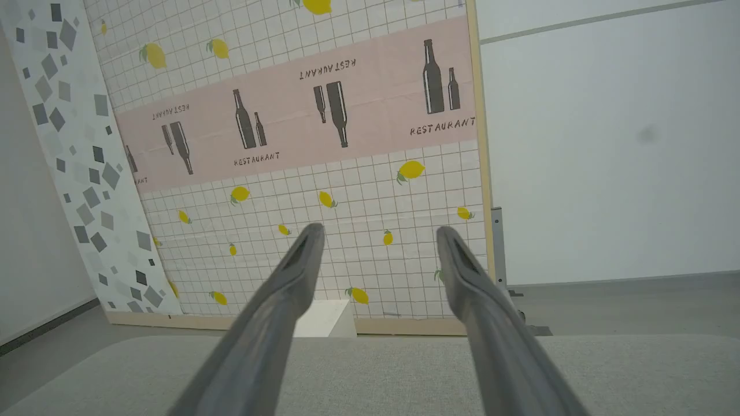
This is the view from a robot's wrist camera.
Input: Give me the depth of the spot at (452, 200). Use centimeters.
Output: 80.6 centimeters
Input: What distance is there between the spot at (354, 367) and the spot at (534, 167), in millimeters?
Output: 822 millimeters
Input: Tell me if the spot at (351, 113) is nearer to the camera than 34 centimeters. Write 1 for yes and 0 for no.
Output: 0
